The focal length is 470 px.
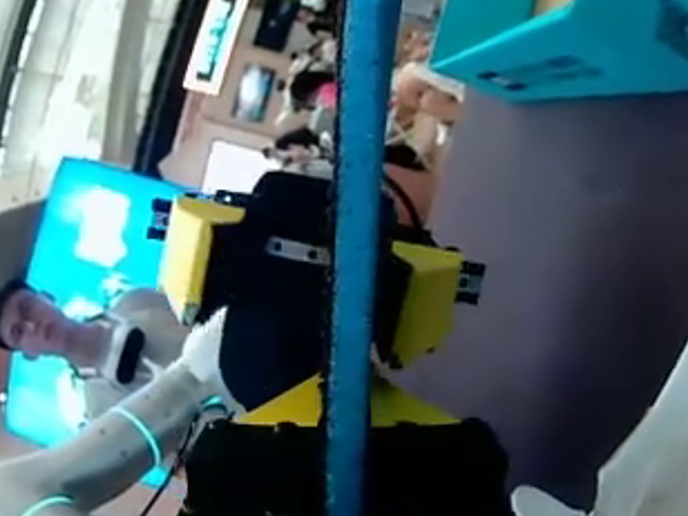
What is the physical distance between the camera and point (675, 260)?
0.965 feet

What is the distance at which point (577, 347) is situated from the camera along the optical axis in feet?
1.29

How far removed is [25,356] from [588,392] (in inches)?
46.88

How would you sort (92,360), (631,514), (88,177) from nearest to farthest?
(631,514)
(92,360)
(88,177)

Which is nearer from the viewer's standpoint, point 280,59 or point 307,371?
point 307,371

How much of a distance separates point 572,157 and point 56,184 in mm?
1541

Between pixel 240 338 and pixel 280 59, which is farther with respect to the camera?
pixel 280 59

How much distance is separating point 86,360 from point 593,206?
111.2 cm

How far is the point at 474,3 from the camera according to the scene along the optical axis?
1.900 feet

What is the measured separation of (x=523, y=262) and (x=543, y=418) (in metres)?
0.19

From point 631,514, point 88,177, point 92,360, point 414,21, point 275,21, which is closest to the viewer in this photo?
point 631,514

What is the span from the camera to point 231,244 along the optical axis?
19.1 centimetres

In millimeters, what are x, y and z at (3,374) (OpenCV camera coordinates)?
(-2888, 1087, 3173)

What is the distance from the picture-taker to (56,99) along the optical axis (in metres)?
5.11

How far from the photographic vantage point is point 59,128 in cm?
527.2

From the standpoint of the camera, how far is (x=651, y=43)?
0.874ft

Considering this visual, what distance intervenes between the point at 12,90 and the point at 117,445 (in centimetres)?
605.8

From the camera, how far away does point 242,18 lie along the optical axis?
6.15 m

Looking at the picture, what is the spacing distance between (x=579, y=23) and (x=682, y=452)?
10.89 inches

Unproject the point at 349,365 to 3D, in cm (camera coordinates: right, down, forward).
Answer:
(0.1, 1.7, 7.3)

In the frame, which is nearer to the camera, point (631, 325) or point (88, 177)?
point (631, 325)

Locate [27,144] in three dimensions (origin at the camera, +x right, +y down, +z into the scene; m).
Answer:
(-4.146, -1.363, 5.015)

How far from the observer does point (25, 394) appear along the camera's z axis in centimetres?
132.5
